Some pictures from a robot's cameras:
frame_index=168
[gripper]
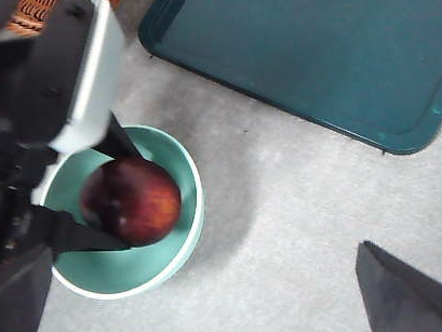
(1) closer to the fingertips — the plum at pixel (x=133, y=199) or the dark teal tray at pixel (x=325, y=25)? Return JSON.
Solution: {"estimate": "plum"}
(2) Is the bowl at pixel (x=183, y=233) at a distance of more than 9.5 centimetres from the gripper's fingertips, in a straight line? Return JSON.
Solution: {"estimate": true}
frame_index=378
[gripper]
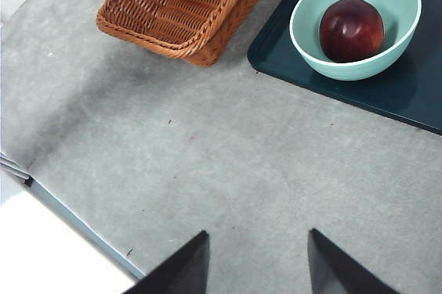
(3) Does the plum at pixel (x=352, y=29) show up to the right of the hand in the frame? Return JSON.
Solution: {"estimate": true}
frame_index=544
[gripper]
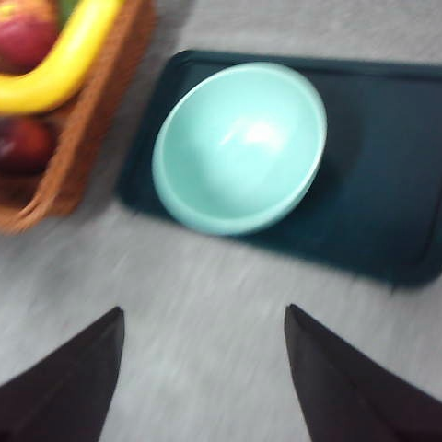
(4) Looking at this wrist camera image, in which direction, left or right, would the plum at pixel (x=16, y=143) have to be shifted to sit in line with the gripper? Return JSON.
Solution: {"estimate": "right"}
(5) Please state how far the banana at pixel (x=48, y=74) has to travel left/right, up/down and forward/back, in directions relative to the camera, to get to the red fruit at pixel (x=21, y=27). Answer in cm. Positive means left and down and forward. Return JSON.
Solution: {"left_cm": 2.9, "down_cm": -4.7, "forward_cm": 0.6}
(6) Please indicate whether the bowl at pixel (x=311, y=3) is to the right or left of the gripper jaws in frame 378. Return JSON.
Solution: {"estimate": "right"}
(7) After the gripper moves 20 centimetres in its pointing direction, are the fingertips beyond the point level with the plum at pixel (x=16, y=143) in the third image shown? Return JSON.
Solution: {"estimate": false}
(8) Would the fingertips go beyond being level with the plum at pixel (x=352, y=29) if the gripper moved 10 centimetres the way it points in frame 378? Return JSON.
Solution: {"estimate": false}
